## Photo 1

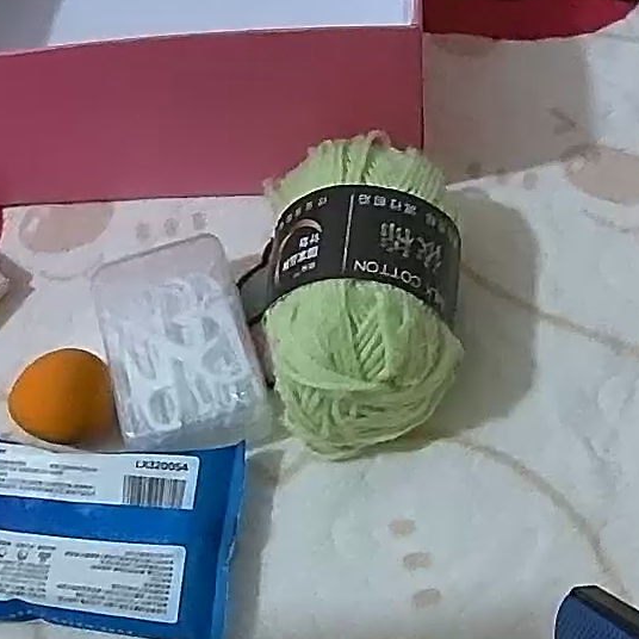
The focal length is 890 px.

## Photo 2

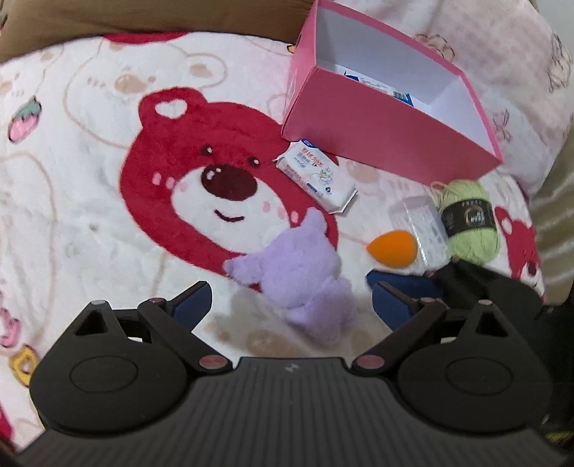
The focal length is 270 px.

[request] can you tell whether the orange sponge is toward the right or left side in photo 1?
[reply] left
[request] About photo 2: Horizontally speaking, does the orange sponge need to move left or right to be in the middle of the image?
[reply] left
